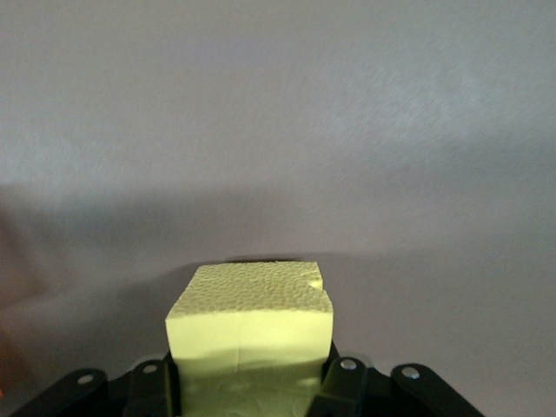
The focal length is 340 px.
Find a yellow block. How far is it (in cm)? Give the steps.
Position in the image: (249, 325)
Endpoints: (168, 339), (331, 339)
Size in pixels = 331 - 168 = 163 px
True size ~ 5.6 cm
Distance = focal length * true size / size in pixels = 340 * 5.6 / 163 = 11.7 cm
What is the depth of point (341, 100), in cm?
18.0
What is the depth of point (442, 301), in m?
0.20
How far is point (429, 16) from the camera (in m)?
0.17
